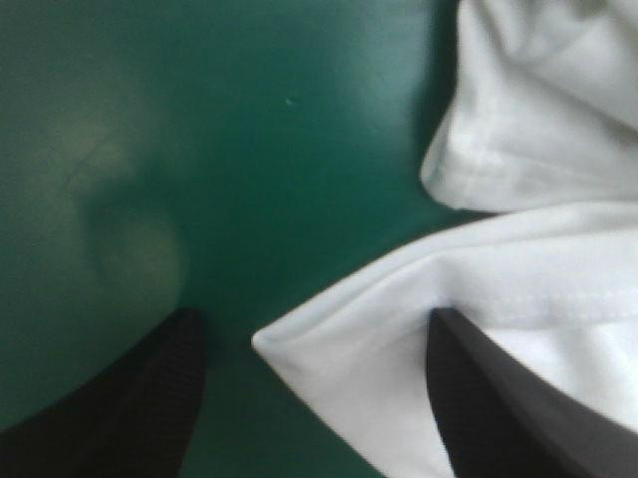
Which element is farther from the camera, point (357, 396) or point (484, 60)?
point (357, 396)

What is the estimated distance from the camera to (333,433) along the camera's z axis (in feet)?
0.455

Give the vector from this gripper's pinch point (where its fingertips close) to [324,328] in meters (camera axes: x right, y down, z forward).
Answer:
(0.001, -0.004, 0.000)

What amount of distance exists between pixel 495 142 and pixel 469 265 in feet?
0.093

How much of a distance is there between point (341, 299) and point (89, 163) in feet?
0.212

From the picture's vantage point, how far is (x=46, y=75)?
0.100 meters

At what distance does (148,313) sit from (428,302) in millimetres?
68

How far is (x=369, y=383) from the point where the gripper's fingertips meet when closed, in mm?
19

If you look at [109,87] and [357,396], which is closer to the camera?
[109,87]

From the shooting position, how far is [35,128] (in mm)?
104

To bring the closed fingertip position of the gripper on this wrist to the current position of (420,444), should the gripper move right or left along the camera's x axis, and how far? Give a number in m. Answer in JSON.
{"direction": "right", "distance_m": 0.027}

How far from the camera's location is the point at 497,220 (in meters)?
0.115

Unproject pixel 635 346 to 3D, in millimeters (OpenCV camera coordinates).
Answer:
(77, 32, 120)

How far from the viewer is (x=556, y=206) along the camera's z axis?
0.371ft

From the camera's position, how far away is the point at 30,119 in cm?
10.3

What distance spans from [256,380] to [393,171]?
0.218 ft

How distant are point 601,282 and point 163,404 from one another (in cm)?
9.5

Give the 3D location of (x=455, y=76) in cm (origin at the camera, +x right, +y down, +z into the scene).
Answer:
(2.9, -2.9, 10.2)

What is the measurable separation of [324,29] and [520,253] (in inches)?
2.59

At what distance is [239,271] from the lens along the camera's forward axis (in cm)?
11.9

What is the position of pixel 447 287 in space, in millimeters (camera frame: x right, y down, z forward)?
(31, 17, 116)

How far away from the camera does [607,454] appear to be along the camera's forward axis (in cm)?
6.3

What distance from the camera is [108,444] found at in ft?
0.224

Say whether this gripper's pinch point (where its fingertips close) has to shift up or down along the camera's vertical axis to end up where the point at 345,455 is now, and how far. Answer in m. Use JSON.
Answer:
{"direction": "down", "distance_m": 0.037}
